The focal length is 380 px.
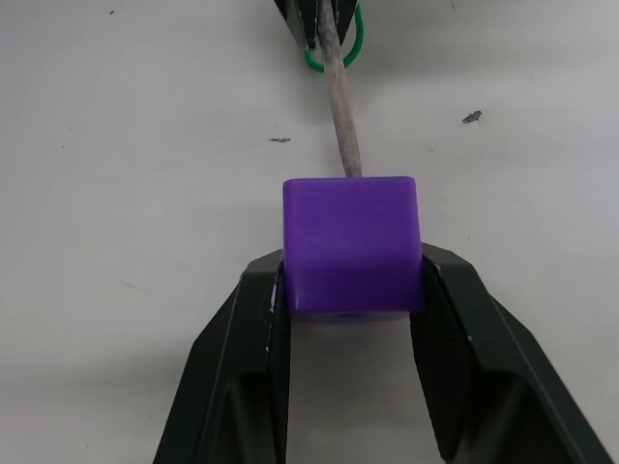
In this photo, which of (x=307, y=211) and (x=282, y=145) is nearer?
(x=307, y=211)

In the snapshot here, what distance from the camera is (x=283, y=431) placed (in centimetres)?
7.1

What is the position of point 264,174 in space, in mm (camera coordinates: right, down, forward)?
(-13, -16, 112)

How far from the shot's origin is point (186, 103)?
0.393 feet

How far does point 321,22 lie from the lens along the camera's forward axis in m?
0.10

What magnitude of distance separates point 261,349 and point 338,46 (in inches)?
3.20

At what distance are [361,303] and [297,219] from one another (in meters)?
0.02

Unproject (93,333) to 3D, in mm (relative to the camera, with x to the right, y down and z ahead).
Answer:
(-56, 27, 97)

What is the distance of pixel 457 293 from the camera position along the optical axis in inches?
2.66

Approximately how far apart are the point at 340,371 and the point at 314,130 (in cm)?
7.1

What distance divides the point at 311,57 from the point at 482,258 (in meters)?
0.08

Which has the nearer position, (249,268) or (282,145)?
(249,268)

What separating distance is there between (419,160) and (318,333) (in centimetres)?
6.0

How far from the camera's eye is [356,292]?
0.249 feet

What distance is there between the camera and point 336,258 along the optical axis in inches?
3.07

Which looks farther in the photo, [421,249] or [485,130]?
[485,130]

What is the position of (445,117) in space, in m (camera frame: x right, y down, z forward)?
(0.043, -0.036, 0.120)

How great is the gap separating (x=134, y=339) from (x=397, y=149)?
0.09 meters

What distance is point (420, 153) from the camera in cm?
11.5

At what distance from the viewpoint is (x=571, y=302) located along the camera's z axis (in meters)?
0.10

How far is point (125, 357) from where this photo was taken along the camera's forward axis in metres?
0.10
